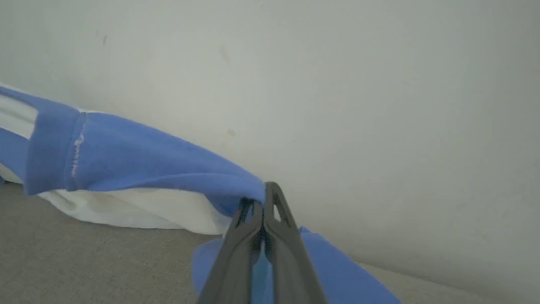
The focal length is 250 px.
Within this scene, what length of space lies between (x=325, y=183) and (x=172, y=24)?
0.790ft

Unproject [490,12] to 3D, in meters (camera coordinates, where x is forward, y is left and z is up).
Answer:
(0.177, -0.158, 0.100)

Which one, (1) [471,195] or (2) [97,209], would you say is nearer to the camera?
(2) [97,209]

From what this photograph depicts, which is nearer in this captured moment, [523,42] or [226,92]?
[523,42]

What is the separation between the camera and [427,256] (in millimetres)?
345

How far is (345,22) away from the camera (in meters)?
0.205

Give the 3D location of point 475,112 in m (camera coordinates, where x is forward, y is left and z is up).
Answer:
(0.221, -0.181, 0.034)

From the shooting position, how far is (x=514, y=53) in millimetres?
188

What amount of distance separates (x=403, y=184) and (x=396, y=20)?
0.174 m

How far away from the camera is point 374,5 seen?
19.3 centimetres

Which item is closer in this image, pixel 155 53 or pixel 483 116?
pixel 483 116

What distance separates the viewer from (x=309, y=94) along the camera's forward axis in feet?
0.815

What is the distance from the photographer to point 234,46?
0.237 m

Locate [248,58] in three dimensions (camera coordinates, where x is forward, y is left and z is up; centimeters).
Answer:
(24.1, 2.1, 8.9)

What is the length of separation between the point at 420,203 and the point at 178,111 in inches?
12.10

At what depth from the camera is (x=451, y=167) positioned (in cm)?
25.8

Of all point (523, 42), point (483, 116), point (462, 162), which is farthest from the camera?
point (462, 162)

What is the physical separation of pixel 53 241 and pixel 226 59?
0.755 ft

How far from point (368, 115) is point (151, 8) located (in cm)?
23.2

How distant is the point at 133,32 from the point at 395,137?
28.8cm

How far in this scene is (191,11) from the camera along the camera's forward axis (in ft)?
0.747

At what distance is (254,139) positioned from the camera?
11.74 inches

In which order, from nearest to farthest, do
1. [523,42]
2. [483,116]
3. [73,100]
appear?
1. [523,42]
2. [483,116]
3. [73,100]
